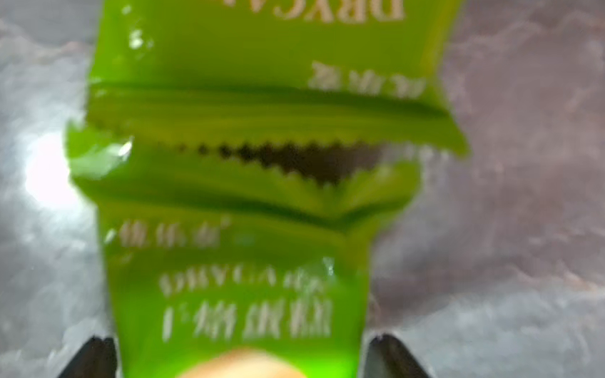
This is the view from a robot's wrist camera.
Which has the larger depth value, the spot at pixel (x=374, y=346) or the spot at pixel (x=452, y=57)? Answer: the spot at pixel (x=374, y=346)
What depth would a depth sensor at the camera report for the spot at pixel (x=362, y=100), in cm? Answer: about 6.5 cm
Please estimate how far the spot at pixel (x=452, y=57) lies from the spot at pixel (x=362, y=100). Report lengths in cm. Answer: about 2.3 cm
